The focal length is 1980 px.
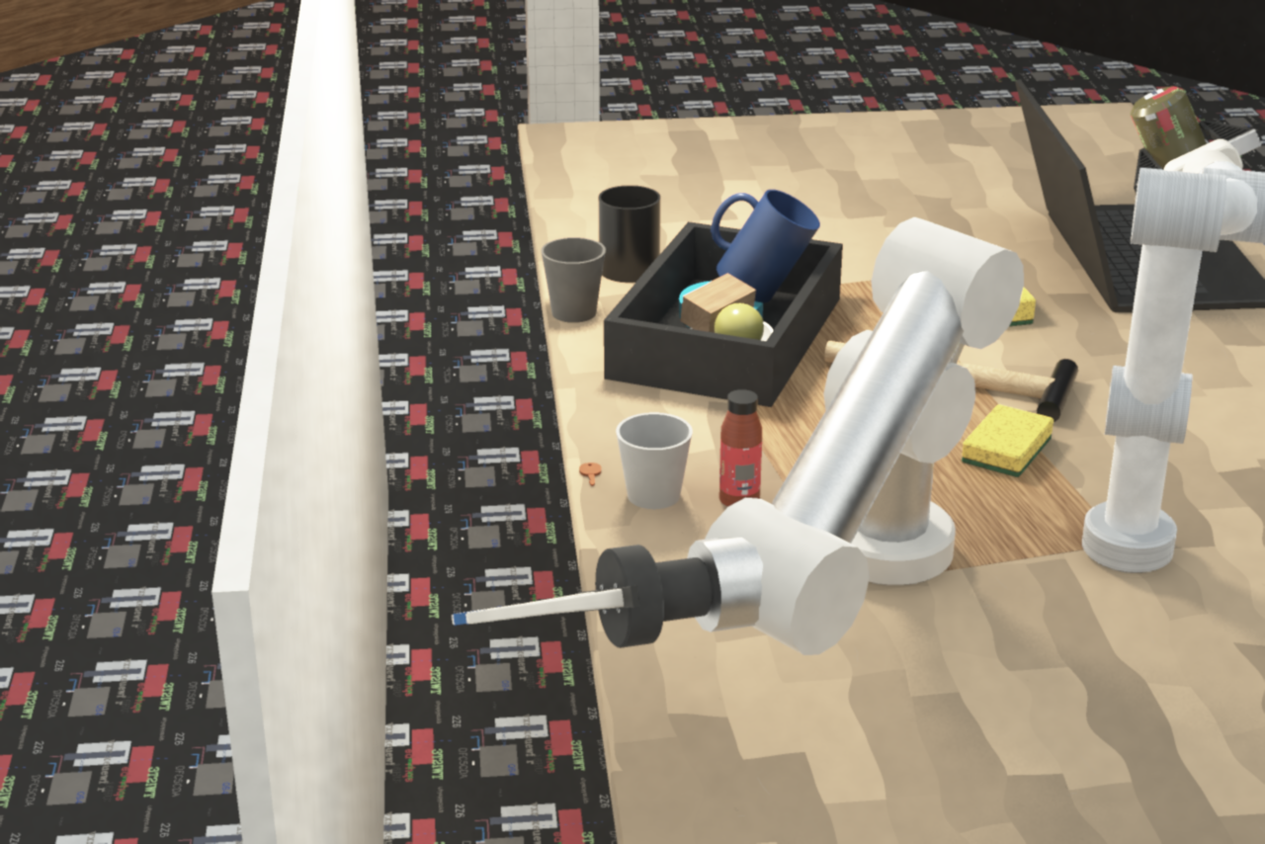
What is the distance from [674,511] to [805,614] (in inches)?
18.10

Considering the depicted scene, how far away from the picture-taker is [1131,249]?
2.557 metres

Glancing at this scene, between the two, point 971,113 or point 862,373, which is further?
point 971,113

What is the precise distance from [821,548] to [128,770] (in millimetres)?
1422

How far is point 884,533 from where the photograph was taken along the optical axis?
189.5 cm

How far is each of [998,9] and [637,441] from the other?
3735 millimetres

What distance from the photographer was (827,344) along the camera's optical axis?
7.519ft

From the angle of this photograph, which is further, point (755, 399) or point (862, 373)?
point (755, 399)

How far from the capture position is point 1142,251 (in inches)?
69.05

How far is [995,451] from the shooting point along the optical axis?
6.805ft

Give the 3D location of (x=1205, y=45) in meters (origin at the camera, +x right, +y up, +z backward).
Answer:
(1.464, 0.961, -5.059)

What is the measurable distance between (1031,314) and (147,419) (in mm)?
1765

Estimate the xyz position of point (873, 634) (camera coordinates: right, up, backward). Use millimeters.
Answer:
(222, -196, -1825)

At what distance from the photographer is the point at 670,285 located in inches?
94.93

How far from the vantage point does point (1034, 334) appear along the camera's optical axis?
237.0 centimetres

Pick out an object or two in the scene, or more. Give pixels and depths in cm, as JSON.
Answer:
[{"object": "block", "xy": [714, 301], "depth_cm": 229.0}, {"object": "laptop", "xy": [1082, 235], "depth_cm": 245.8}]

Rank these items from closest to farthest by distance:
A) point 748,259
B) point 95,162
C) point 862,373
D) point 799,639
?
point 799,639
point 862,373
point 748,259
point 95,162

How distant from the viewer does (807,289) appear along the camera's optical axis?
230.5 centimetres
